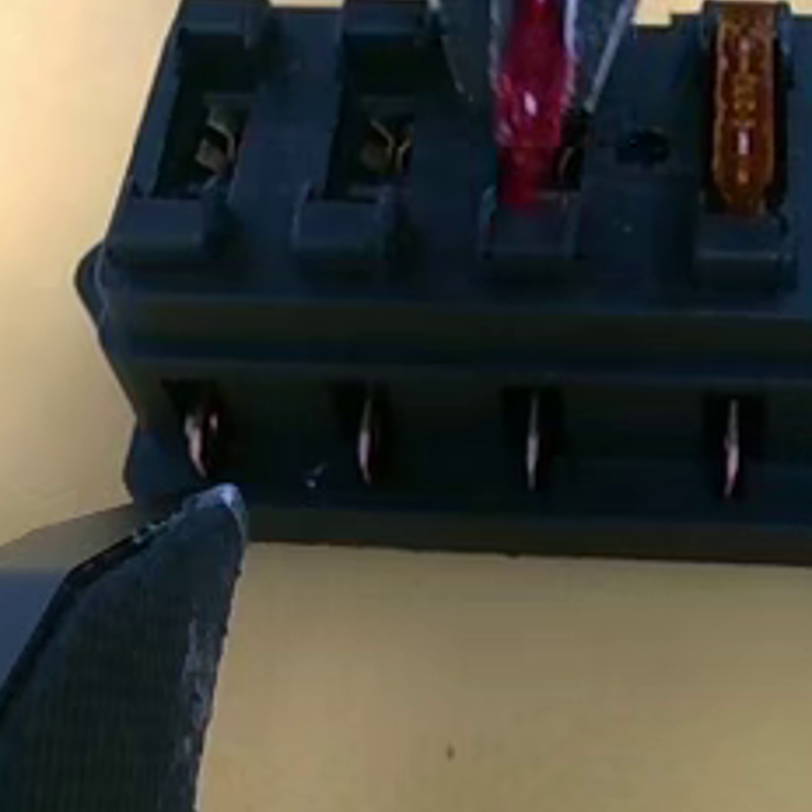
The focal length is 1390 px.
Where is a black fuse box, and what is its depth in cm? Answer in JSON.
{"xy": [617, 365], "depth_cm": 12.0}
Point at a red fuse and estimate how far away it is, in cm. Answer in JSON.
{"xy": [747, 22], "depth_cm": 12.7}
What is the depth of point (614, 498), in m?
0.130
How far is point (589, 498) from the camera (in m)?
0.130
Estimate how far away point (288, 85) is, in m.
0.129
